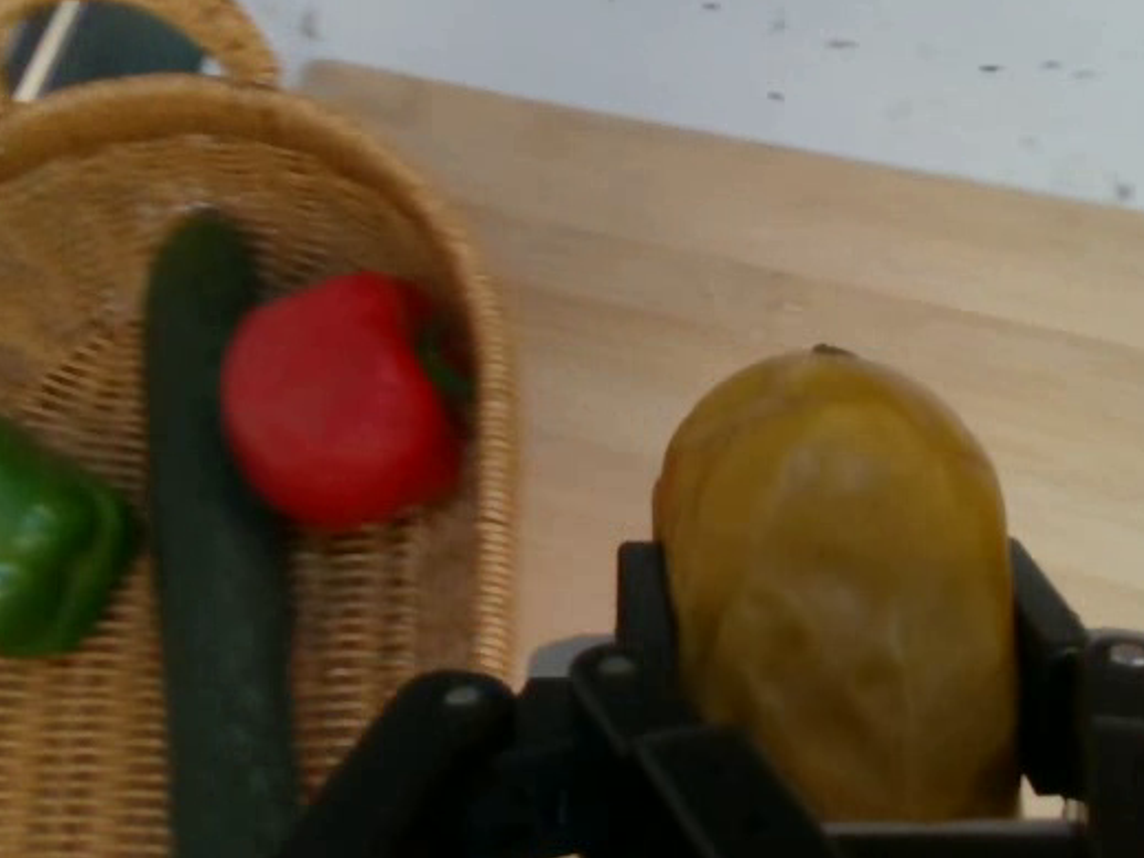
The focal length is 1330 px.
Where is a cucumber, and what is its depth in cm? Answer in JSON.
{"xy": [217, 541], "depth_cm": 38.3}
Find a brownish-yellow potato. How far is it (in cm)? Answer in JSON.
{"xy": [829, 512], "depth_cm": 15.0}
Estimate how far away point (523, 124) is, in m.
0.478
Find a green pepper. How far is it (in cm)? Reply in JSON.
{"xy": [3, 545], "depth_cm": 38.3}
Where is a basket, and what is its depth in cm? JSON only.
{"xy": [16, 773], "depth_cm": 42.1}
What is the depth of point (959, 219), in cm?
42.7
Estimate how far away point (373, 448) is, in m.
0.372
